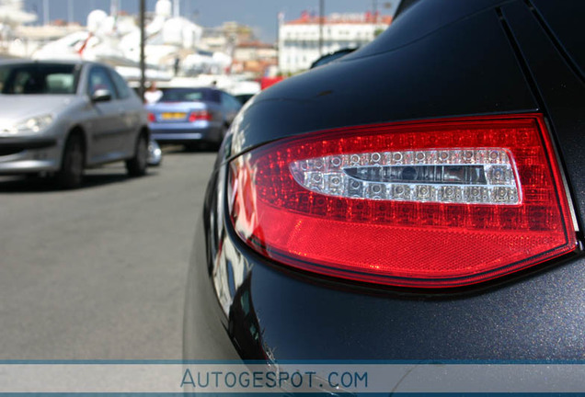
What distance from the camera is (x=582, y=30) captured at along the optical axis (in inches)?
46.6

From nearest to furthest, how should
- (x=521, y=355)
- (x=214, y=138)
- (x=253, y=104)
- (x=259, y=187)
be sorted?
1. (x=521, y=355)
2. (x=259, y=187)
3. (x=253, y=104)
4. (x=214, y=138)

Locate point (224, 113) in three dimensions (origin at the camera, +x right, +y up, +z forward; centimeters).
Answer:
(-152, 191, 1670)

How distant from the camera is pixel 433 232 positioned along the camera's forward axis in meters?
1.12

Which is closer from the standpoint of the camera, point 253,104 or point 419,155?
point 419,155

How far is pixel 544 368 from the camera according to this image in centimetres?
98

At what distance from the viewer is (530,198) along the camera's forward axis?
109cm

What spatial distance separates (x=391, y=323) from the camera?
1.05 meters

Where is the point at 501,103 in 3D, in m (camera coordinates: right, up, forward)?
(0.32, 0.15, 1.13)

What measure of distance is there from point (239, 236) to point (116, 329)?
2224 mm

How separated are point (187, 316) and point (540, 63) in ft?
2.78

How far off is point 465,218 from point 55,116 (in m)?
7.74

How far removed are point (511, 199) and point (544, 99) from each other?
0.52 feet

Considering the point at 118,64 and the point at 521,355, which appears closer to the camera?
the point at 521,355

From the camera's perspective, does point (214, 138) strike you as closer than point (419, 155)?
No

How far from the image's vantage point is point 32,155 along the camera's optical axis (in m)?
8.02

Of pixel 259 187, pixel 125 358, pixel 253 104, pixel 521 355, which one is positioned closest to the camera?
pixel 521 355

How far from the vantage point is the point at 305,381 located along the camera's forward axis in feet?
3.50

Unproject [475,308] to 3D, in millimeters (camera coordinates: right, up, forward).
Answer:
(256, -154, 1040)

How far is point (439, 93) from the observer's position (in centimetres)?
121

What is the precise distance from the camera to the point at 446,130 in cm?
114

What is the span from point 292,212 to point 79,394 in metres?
1.65

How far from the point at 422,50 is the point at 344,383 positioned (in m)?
0.65
